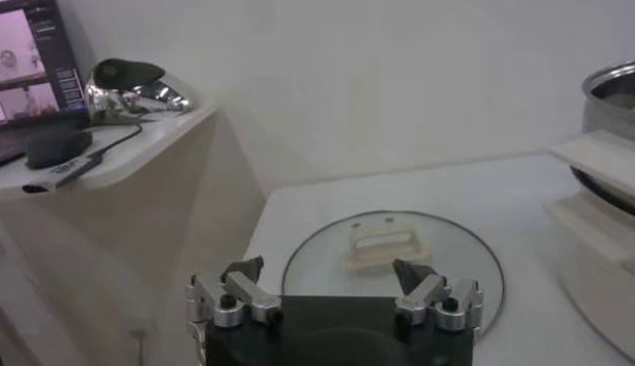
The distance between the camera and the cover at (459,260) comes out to 44.5 centimeters.
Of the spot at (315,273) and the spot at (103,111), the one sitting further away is the spot at (103,111).
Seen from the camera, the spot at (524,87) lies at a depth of 61.1 centimeters.
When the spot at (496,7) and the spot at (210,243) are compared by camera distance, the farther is the spot at (210,243).
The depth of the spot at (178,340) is 101.3 centimeters.
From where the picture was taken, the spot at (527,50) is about 58.3 centimeters away.
